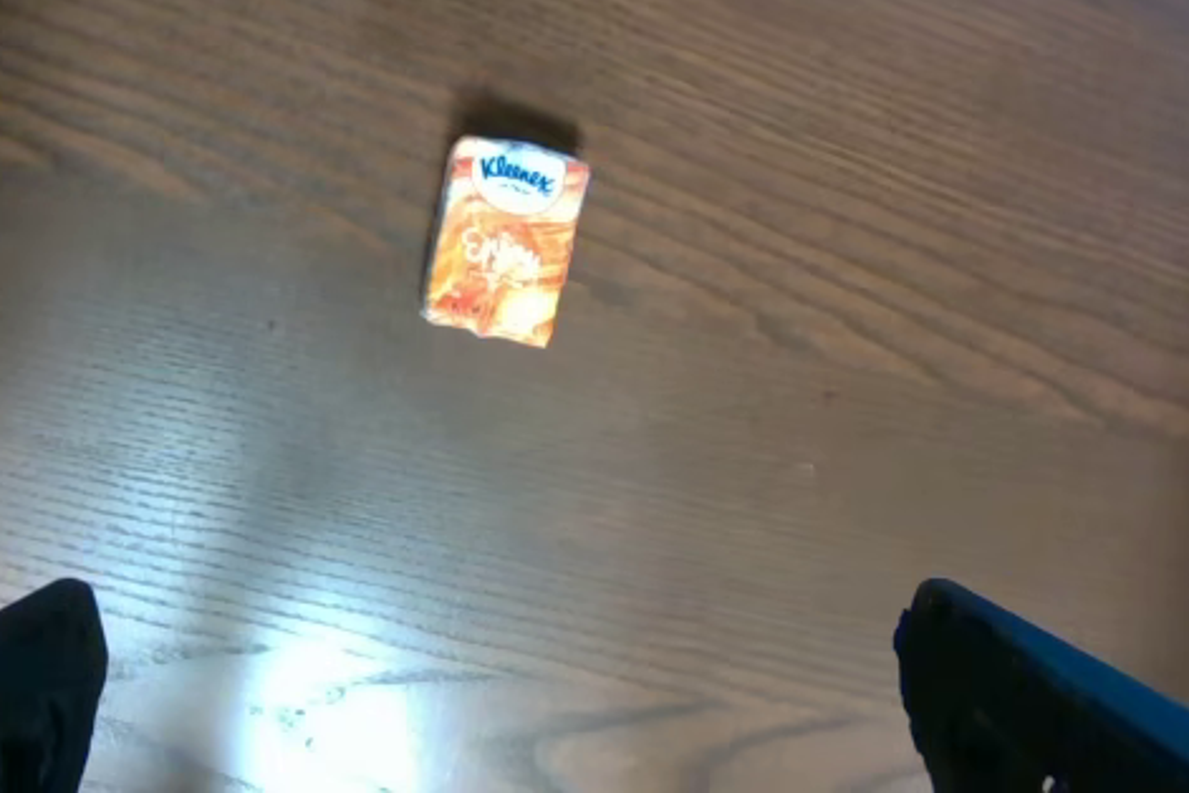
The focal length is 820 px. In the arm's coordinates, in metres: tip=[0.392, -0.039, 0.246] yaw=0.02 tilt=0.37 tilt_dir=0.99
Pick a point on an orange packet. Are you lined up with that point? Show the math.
Orange packet: pixel (518, 185)
Spot straight below the gripper: (363, 328)
Offset right in the image ≈ 0.057 m
Offset up in the image ≈ 0.058 m
Image right, in the arm's axes = (cos(yaw), sin(yaw)) = (cos(0.02), sin(0.02)) = (1.000, 0.020)
Image up, in the arm's axes = (-sin(yaw), cos(yaw)) = (-0.020, 1.000)
Move = offset right × image right + offset up × image up = 0.057 × (1.000, 0.020) + 0.058 × (-0.020, 1.000) = (0.056, 0.059) m
Target = tip + move = (0.392, -0.039) + (0.056, 0.059) = (0.448, 0.020) m
Distance to move = √(0.056² + 0.059²) = 0.081 m
Lined up (within 0.02 m)? 0.081 ≥ 0.02, so no
